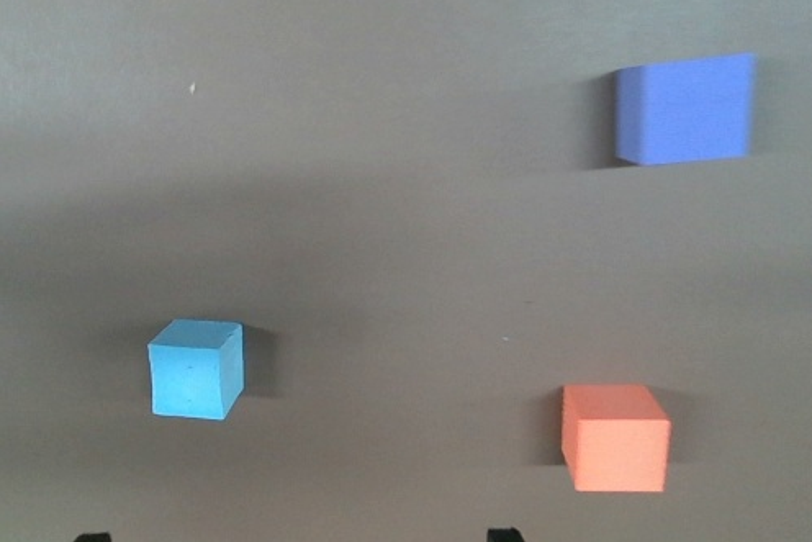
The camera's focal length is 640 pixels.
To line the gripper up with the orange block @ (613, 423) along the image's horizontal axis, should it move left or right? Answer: Right
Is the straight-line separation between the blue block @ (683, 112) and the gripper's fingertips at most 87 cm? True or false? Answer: True
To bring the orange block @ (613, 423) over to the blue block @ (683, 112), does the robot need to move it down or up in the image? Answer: Up
